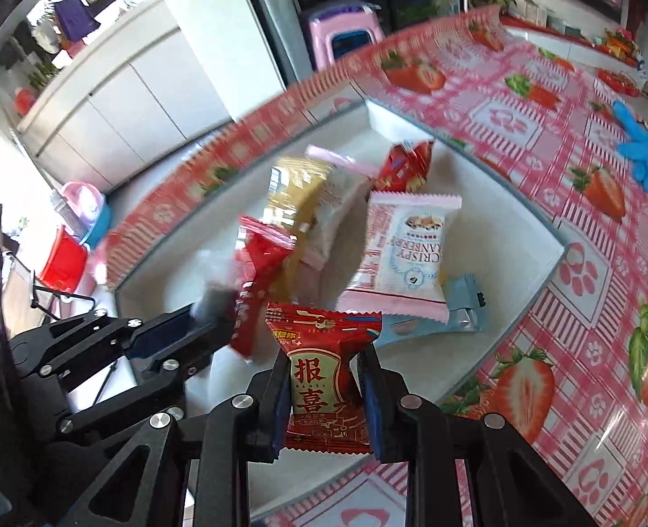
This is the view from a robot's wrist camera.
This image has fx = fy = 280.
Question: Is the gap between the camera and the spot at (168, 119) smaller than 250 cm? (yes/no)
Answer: yes

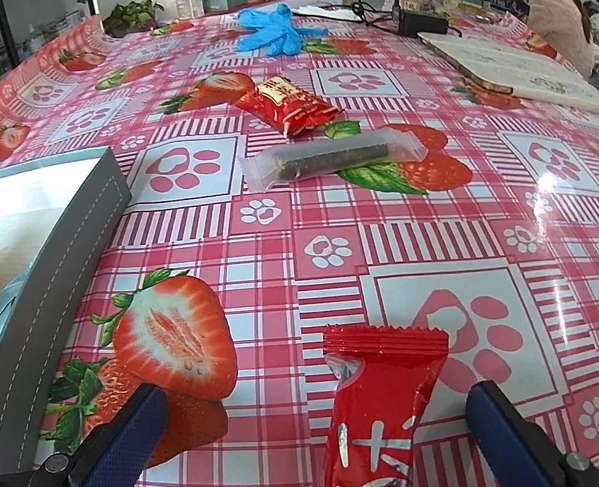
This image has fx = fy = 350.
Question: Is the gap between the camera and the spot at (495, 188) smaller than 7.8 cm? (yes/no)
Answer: no

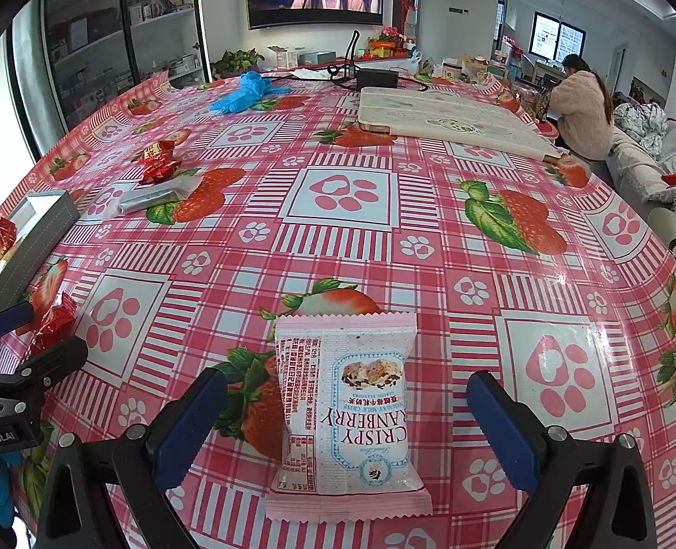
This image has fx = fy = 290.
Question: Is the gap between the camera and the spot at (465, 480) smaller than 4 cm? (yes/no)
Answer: no

